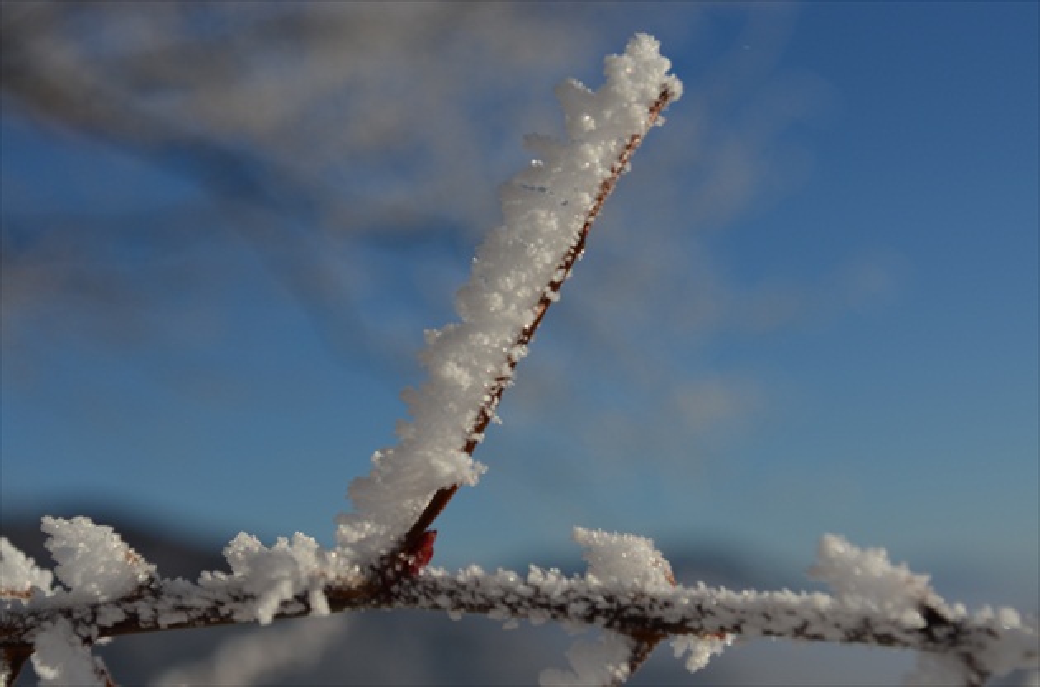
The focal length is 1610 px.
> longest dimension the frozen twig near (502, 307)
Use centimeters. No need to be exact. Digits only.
6
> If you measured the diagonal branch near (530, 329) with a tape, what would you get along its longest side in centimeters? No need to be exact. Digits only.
5
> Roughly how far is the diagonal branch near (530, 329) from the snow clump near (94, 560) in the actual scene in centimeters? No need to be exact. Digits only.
6
